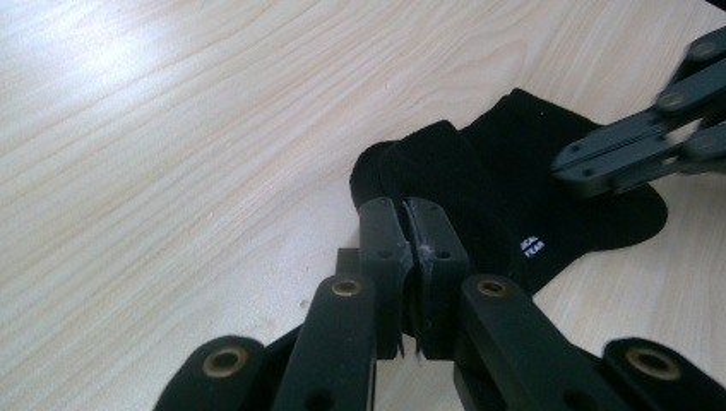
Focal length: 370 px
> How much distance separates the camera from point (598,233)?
Maybe 18.6 cm.
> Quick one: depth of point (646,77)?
I'd estimate 26.1 cm.
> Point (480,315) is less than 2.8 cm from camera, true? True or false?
false
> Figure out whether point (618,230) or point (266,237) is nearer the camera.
Point (266,237), I think.
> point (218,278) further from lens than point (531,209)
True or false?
false
